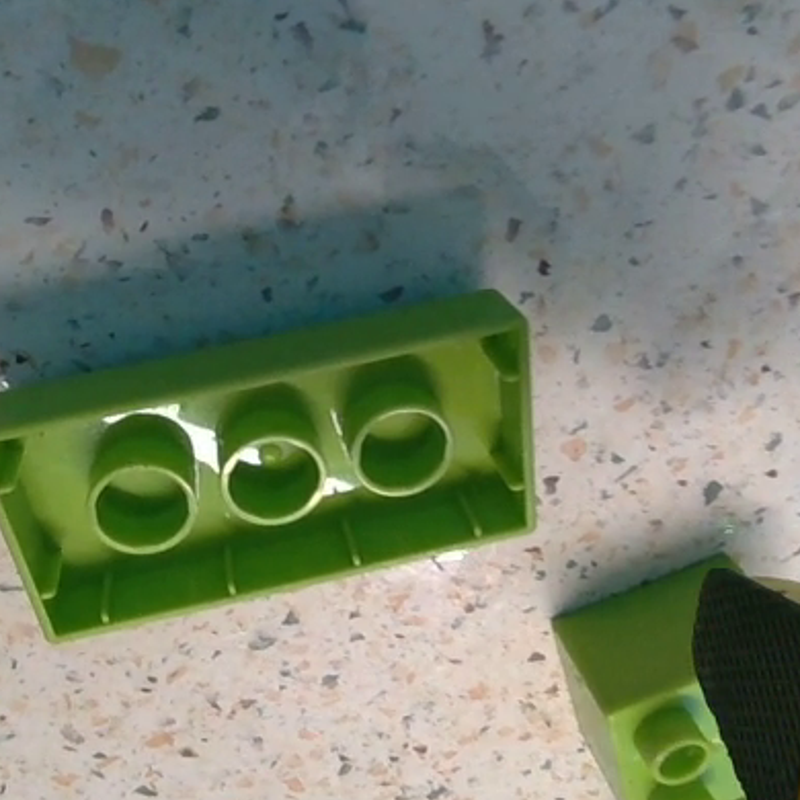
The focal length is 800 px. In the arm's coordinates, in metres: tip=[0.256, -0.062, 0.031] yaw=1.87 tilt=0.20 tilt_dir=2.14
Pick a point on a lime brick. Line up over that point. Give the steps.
Lime brick: at (255, 468)
Going straight down, the gripper lands at: (302, 558)
Gap right in the image ≈ -0.005 m
Gap up in the image ≈ 0.010 m
Image right, in the arm's axes = (cos(yaw), sin(yaw)) = (cos(1.87), sin(1.87)) = (-0.295, 0.956)
Image up, in the arm's axes = (-sin(yaw), cos(yaw)) = (-0.956, -0.295)
Move = gap right * image right + gap up * image up = -0.005 * (-0.295, 0.956) + 0.010 * (-0.956, -0.295) = (-0.008, -0.008) m
Goal = tip + move = (0.256, -0.062) + (-0.008, -0.008) = (0.248, -0.070) m
Distance to move = sqrt((-0.008)^2 + (-0.008)^2) = 0.011 m
Lined up before moving (within 0.02 m)? 0.011 < 0.02, so yes
